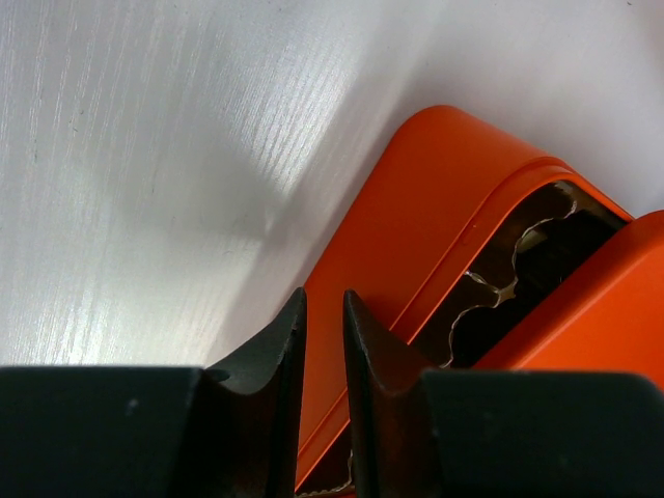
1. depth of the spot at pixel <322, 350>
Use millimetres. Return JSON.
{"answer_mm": 159}
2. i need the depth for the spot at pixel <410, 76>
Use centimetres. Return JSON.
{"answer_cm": 14.4}
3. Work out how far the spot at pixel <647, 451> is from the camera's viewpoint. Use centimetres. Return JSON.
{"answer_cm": 3.1}
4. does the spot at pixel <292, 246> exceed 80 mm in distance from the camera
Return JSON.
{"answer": true}
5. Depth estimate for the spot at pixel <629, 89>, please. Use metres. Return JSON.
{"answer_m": 0.199}
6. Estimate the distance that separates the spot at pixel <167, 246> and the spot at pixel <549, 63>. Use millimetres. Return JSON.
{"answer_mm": 169}
